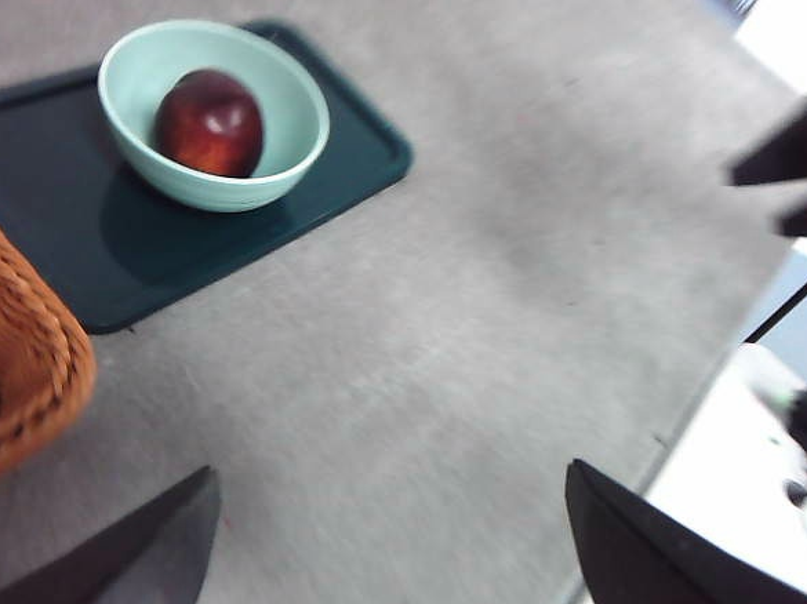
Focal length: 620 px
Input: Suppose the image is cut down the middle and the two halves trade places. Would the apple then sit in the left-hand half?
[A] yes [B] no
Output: B
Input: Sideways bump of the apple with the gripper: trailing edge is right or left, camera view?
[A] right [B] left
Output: A
